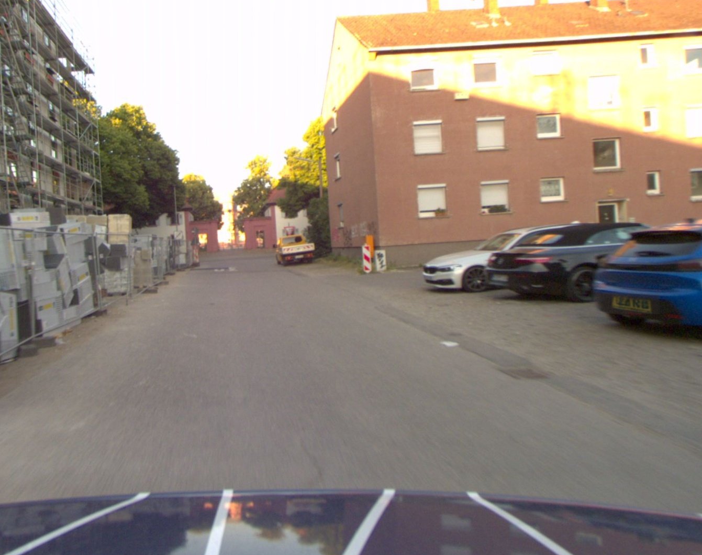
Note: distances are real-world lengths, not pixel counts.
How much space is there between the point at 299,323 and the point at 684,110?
22356mm

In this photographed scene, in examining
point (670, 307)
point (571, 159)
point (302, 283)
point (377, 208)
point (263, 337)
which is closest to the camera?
point (670, 307)

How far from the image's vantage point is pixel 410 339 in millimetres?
8417

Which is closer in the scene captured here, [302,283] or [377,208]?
[302,283]

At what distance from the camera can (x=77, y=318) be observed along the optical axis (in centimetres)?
895

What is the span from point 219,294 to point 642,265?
11.2m

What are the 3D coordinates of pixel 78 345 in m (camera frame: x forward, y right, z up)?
(7.62, -4.84, -1.25)

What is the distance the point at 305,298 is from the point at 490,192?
1206 centimetres

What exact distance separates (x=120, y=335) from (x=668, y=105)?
25.1 metres

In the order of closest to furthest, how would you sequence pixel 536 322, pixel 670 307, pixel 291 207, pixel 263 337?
pixel 670 307 < pixel 263 337 < pixel 536 322 < pixel 291 207

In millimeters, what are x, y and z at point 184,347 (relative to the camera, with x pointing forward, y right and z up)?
(7497, -2772, -1174)

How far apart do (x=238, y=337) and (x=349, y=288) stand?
827cm

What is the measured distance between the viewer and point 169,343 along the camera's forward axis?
777cm

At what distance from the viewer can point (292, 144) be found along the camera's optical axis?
176 feet

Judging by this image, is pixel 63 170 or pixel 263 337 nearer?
pixel 263 337

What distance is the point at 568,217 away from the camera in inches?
926

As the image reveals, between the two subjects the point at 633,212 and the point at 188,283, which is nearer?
the point at 188,283

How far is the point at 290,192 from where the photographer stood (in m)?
54.7

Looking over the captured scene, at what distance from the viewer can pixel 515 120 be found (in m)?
22.7

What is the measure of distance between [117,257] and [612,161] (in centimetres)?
2259

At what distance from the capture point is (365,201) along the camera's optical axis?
2304cm

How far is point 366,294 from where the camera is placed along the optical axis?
1470 cm

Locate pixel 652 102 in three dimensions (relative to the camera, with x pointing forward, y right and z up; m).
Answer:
(24.17, 12.32, 7.61)
